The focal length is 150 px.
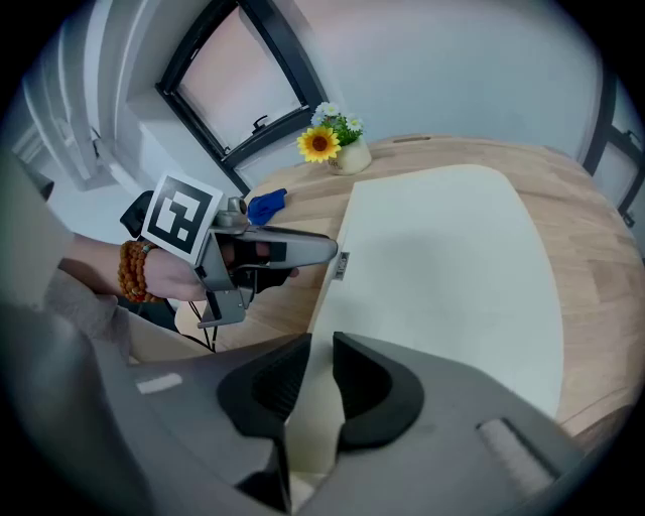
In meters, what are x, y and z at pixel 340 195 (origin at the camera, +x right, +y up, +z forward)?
(0.038, 0.151, 0.343)

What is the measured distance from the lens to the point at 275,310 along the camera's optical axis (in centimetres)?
24.7

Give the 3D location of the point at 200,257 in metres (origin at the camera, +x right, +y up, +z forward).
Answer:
(-0.100, 0.001, 0.102)

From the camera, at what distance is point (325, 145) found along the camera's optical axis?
1.014 feet

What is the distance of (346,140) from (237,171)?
120.0 cm

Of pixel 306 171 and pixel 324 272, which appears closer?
pixel 324 272

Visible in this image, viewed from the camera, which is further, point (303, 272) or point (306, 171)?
point (306, 171)

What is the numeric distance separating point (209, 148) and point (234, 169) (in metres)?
0.27

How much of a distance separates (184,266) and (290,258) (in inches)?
4.39

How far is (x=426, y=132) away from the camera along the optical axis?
545 mm

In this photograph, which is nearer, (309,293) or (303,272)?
(309,293)

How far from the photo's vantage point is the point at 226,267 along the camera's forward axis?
0.12 metres

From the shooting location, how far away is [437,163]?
0.27m

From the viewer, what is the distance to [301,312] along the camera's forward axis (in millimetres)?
225

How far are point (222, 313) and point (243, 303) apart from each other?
0.03 metres

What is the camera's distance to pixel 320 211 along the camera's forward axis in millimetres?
339

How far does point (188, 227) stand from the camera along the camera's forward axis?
95 millimetres

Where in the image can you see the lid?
[455,262]
